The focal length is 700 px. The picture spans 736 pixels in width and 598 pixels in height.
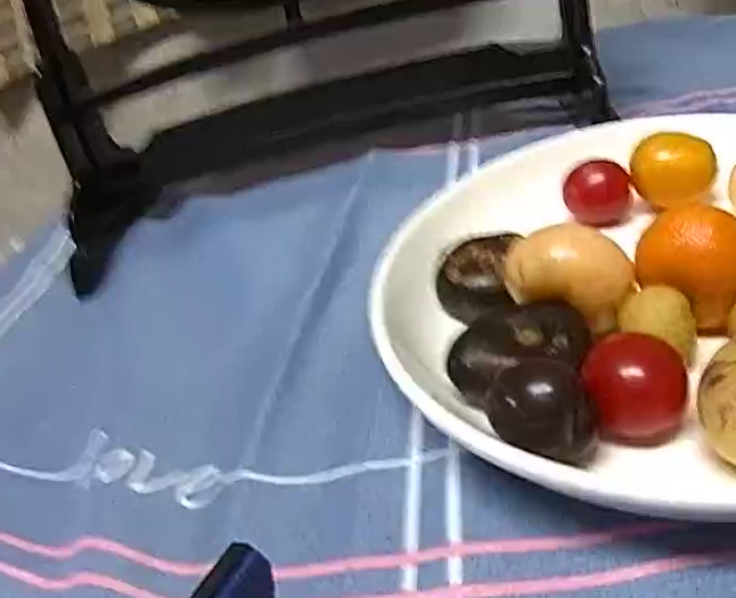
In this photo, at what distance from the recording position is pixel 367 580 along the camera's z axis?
0.19 meters

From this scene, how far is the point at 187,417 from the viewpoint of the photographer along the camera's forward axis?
0.921ft

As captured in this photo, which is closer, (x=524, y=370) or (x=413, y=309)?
(x=524, y=370)

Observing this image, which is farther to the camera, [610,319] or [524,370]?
[610,319]

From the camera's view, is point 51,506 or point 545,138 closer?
point 51,506

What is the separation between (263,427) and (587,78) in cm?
27.6

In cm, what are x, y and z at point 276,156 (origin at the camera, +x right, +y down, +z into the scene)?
(-6.4, -9.5, 46.3)

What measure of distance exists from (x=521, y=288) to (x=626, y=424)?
66 mm

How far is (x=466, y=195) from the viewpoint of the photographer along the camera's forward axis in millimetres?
316

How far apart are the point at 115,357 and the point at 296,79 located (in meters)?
0.88

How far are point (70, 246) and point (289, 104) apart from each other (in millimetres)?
195

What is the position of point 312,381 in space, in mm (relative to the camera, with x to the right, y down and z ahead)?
(-22, 32, 277)

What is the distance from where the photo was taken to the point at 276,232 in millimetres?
404

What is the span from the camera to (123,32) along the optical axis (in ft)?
3.53

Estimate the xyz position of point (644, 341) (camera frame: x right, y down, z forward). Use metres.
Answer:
(0.079, 0.012, 0.190)

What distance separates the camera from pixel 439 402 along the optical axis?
0.20 m

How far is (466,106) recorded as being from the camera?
43.1 centimetres

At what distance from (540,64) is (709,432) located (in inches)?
12.02

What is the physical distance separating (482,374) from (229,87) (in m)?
1.04

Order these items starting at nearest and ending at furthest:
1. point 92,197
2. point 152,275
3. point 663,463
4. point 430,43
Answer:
point 663,463 → point 152,275 → point 92,197 → point 430,43

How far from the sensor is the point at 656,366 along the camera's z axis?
18.4 cm

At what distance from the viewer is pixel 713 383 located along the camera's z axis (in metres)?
0.17

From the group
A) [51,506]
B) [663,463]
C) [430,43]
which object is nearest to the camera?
[663,463]
